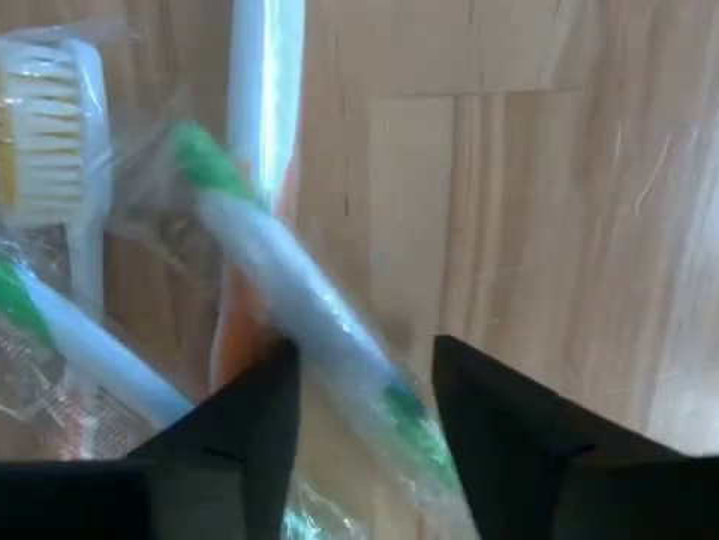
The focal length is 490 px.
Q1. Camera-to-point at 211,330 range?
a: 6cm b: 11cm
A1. b

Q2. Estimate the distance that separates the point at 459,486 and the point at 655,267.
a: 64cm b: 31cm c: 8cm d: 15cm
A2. c

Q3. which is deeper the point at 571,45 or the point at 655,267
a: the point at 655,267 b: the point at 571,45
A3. a

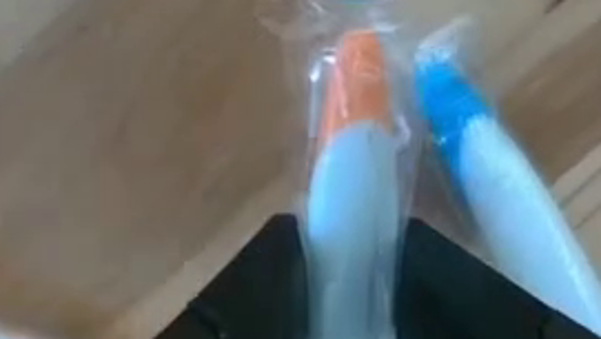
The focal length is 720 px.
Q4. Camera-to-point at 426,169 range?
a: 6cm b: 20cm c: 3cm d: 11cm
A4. d

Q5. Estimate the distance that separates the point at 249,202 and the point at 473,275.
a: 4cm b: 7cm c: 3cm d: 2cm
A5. a

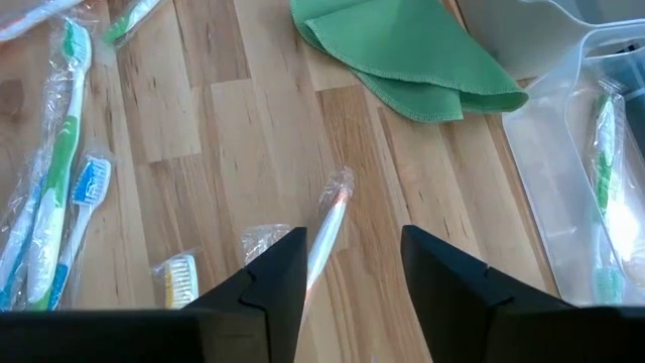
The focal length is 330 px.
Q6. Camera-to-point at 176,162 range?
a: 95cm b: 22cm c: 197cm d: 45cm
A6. b

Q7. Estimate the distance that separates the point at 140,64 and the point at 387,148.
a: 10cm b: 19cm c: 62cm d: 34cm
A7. b

